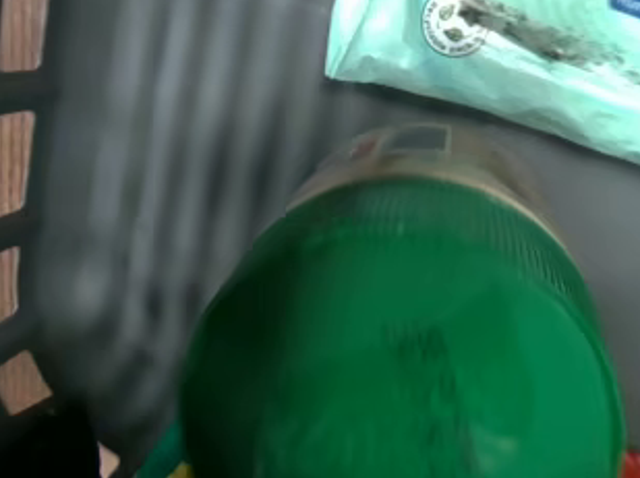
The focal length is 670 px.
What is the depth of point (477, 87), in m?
0.142
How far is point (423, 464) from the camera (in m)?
0.094
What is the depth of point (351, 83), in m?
0.167
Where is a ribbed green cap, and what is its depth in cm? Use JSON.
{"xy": [402, 402], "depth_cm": 9.3}
